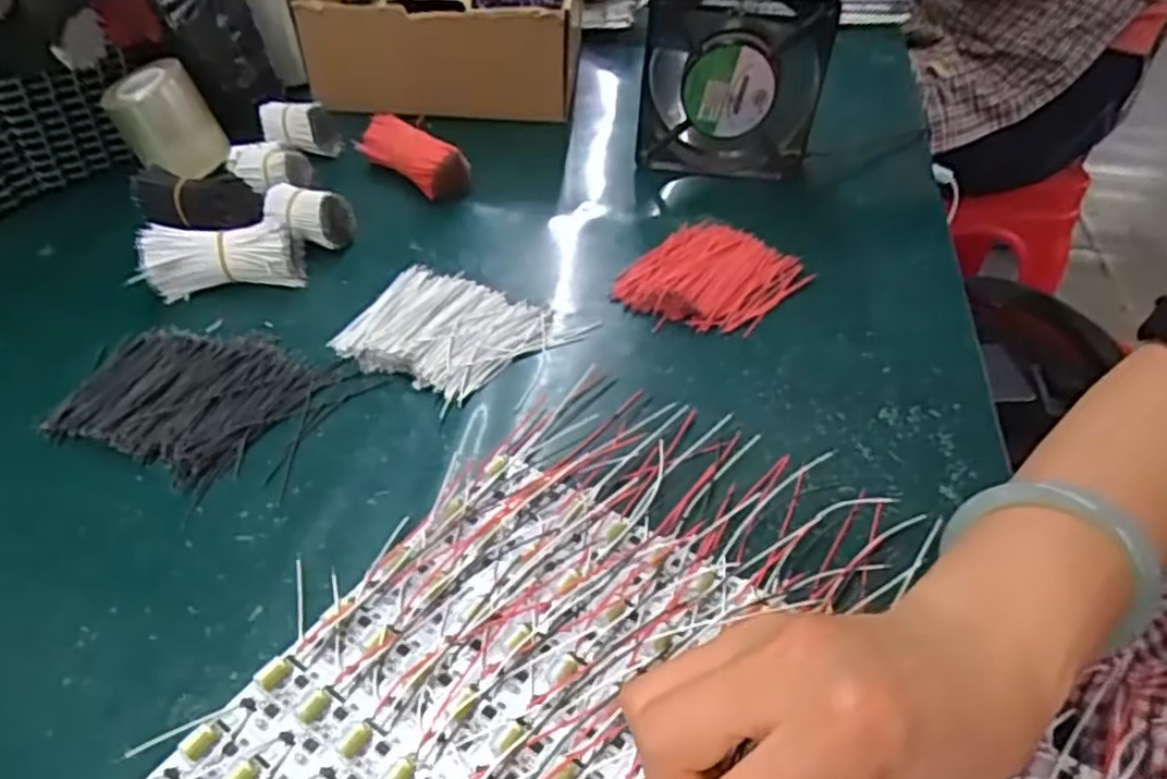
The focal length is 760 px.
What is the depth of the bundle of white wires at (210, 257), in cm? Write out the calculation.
Endpoints: (137, 265), (304, 260)
True size ≈ 10.2 cm
Apparent size = sqrt((304 - 137)^2 + (265 - 260)^2) = 167 px
Distance from the camera = focal length * true size / apparent size = 760 * 10.2 / 167 = 46.4 cm
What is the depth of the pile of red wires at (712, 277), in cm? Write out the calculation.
Endpoints: (611, 297), (812, 276)
True size ≈ 12.4 cm
Apparent size = sqrt((812 - 611)^2 + (297 - 276)^2) = 202 px
Distance from the camera = focal length * true size / apparent size = 760 * 12.4 / 202 = 46.7 cm
